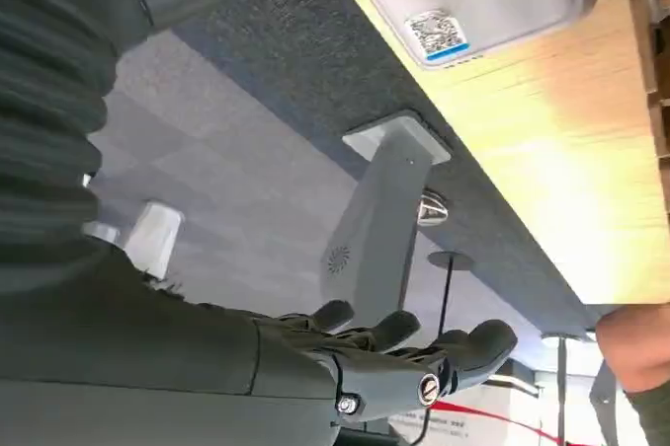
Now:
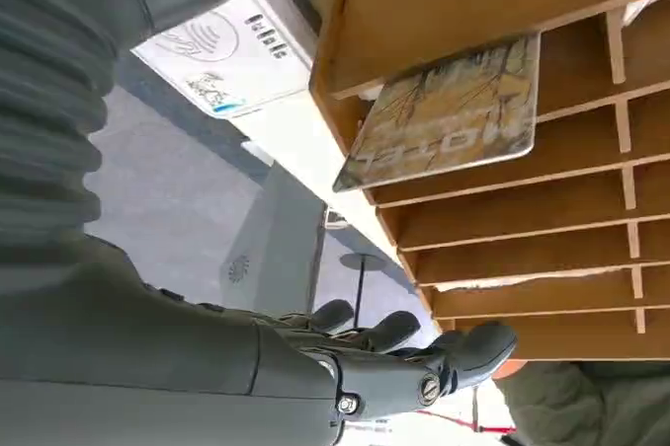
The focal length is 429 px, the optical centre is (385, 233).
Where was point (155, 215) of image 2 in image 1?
[256, 207]
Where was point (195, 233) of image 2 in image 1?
[290, 225]
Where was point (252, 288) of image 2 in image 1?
[352, 281]
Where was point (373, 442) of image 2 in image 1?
[448, 445]
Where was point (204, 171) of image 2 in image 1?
[304, 165]
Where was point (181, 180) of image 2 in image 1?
[282, 173]
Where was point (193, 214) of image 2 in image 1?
[290, 207]
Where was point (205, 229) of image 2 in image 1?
[299, 222]
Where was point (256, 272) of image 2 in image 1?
[356, 264]
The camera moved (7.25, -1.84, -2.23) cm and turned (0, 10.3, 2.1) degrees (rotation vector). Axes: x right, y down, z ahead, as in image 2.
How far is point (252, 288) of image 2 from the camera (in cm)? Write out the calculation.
In image 1: (352, 281)
Lens distortion: small
Corrected for the turn = (352, 281) rotated by (0, -10.3, -2.1) degrees = (274, 285)
Parallax in x = 274 - 252 = 22 px
Pixels from centre = 274 - 385 = -111 px
Depth = (focal length × move right - pixels from centre × move ahead) / parallax = (429 × 7.25 - (-111) × (-2.23)) / 22 = (3110.25 - 247.53) / 22 = 2862.72 / 22 = 130.1 cm
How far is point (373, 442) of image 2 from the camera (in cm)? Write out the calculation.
In image 1: (448, 445)
Lens distortion: small
Corrected for the turn = (448, 445) rotated by (0, -10.3, -2.1) degrees = (378, 442)
Parallax in x = 378 - 373 = 5 px, too small to triangulate
Depth by eye ≈ 524.5 cm
